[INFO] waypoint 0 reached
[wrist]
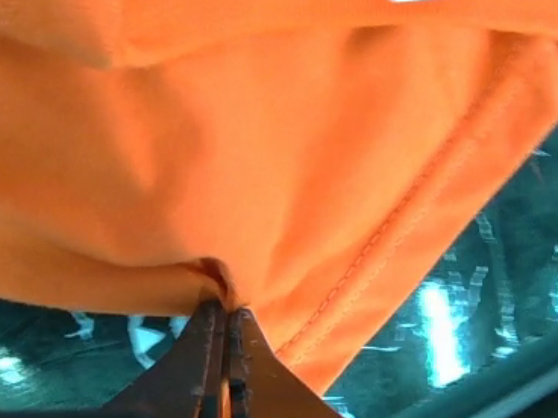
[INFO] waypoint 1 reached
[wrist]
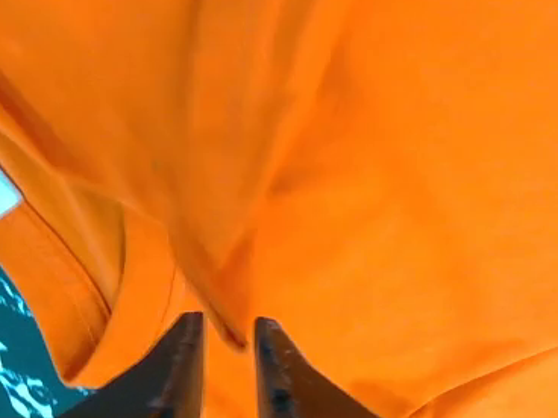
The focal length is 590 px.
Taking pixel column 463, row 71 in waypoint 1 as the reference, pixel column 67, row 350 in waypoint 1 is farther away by six centimetres.
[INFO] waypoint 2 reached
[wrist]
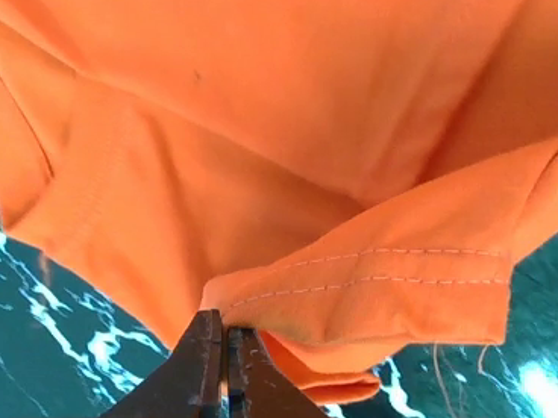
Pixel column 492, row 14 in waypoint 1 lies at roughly sixteen centimetres from the camera.
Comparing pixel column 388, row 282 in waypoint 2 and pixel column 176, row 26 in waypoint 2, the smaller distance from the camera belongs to pixel column 388, row 282 in waypoint 2.
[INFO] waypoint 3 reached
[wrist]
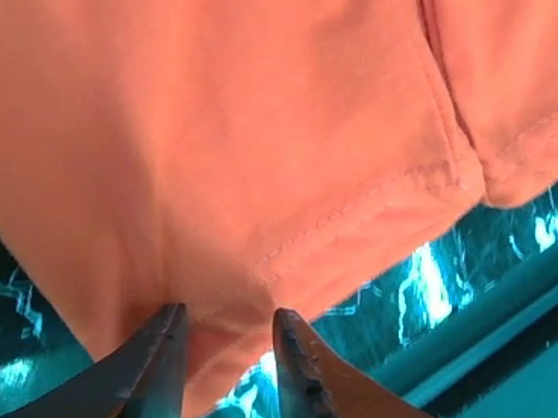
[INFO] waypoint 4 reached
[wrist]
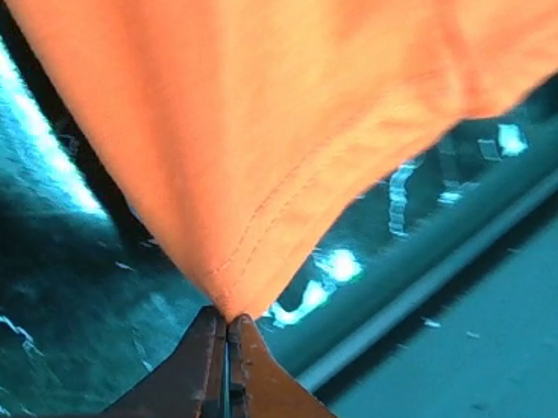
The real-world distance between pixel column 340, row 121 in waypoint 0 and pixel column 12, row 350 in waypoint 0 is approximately nine centimetres.
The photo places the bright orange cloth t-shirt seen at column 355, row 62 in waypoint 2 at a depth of twenty centimetres.
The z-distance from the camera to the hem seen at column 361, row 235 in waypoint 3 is sixteen centimetres.
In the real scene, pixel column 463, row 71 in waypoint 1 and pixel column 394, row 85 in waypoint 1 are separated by two centimetres, point to point.
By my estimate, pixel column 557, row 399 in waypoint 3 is twenty-four centimetres from the camera.
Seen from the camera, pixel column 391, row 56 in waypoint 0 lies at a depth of fourteen centimetres.
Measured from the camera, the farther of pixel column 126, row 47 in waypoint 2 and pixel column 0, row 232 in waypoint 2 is pixel column 0, row 232 in waypoint 2.
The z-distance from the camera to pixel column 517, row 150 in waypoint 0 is sixteen centimetres.
